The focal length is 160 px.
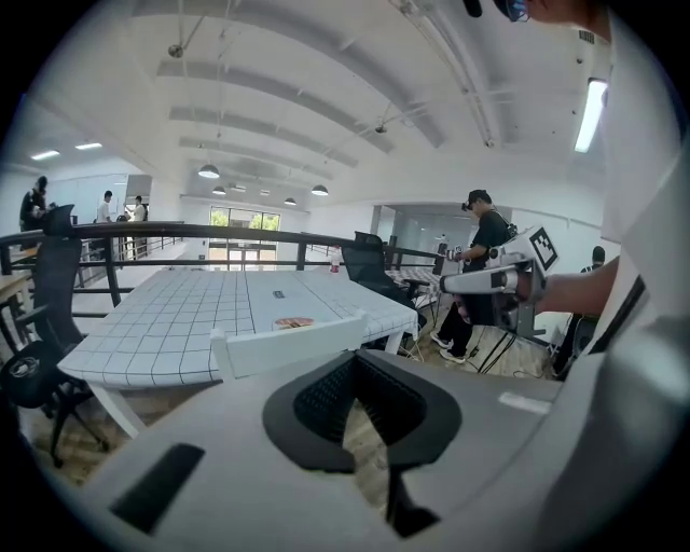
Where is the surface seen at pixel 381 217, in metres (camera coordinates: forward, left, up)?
(4.574, -0.938, 1.672)

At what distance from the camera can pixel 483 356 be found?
1503 mm

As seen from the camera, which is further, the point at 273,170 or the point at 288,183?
the point at 288,183

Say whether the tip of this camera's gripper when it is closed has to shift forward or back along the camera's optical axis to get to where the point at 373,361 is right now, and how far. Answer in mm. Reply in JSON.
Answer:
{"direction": "back", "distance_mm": 18}

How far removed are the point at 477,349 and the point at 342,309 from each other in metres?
1.979

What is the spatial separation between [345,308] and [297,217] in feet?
18.733

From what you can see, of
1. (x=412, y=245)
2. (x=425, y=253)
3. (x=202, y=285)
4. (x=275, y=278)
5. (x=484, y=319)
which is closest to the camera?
(x=484, y=319)

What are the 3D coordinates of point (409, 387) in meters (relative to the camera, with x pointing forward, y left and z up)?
(0.063, -0.027, -0.052)

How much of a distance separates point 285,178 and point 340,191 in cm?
207.8

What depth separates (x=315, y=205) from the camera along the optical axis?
561.5 cm

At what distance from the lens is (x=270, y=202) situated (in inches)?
211.99

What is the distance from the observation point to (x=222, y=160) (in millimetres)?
3548

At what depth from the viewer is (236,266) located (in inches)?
40.94

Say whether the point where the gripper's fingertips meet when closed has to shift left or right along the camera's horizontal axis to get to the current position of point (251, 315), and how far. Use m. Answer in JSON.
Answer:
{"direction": "left", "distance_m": 0.335}

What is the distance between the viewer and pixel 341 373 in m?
0.088

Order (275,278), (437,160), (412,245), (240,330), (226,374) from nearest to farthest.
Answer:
(226,374) < (240,330) < (275,278) < (437,160) < (412,245)

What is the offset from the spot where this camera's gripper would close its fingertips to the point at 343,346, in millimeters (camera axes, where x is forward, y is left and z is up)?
(315, 23, -146)

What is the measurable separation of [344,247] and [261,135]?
401.7 centimetres

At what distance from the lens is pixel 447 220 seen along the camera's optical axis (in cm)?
346.5

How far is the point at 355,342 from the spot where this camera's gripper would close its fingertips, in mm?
367

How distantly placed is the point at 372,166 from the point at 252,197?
165.97 inches

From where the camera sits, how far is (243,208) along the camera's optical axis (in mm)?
4930

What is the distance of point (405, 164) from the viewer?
3.336 m

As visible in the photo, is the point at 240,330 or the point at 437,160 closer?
the point at 240,330

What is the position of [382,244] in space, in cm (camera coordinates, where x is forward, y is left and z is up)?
(156.5, -32.5, 29.6)

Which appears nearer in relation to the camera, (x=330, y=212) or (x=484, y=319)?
(x=484, y=319)

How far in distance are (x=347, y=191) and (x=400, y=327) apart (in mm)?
4906
